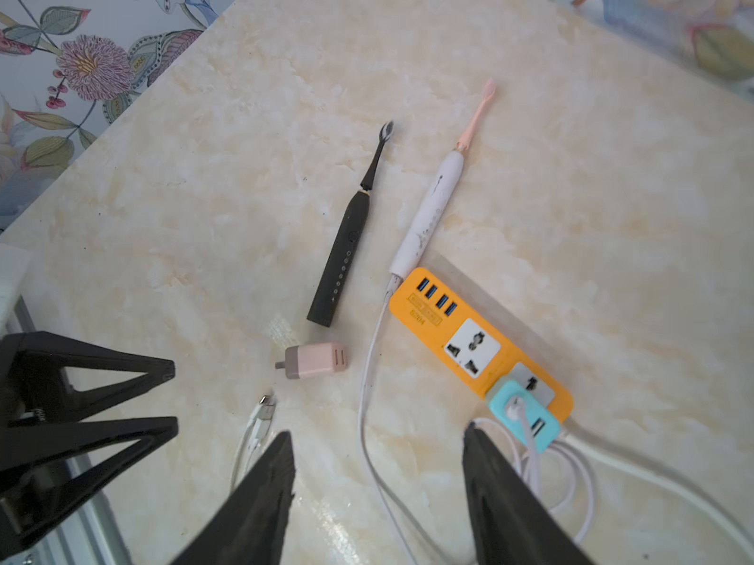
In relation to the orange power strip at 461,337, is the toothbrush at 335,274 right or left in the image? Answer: left
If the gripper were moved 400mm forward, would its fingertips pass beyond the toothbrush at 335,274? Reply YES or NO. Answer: YES
